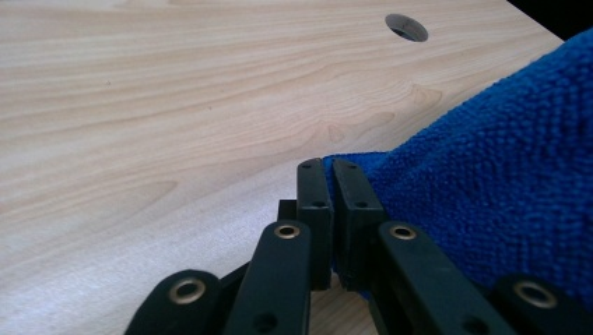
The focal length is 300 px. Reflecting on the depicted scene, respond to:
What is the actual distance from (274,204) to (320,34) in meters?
0.177

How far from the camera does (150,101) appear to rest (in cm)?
18.0

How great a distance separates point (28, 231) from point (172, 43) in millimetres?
146

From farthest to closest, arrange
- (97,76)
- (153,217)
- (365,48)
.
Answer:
(365,48) > (97,76) > (153,217)

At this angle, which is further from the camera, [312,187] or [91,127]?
[91,127]

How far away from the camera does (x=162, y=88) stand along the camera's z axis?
18.8 cm

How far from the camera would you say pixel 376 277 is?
2.98 inches

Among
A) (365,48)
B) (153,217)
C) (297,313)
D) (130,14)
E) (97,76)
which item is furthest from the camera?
(365,48)

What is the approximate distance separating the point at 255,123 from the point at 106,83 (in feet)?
0.299

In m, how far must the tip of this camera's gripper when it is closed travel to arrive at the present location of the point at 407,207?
0.034

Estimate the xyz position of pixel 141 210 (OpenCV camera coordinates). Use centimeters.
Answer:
(-7.3, 2.1, 14.3)

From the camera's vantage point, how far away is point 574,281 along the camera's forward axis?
0.241 ft

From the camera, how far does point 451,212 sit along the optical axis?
0.100 m

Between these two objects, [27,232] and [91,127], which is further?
[91,127]

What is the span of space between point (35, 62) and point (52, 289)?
0.447 ft

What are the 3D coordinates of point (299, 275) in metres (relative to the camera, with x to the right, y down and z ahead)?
(0.001, 0.020, 0.057)

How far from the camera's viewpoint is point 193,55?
21.2 cm

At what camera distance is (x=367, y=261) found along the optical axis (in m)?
0.079

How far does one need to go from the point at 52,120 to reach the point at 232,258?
120 mm

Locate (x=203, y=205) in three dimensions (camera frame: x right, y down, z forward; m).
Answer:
(-0.046, 0.020, 0.152)

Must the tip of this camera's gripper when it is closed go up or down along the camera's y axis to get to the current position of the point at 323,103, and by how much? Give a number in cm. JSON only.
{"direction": "up", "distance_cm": 5.2}

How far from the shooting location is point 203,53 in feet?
0.706

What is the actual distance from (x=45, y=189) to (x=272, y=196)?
0.347 ft

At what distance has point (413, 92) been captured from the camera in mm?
252

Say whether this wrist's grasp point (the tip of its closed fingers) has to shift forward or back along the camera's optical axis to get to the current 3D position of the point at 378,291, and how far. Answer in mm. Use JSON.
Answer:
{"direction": "back", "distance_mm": 38}

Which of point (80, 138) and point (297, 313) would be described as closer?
point (297, 313)

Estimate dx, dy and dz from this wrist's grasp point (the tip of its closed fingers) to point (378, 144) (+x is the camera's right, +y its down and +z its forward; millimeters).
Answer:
(46, -22, 96)
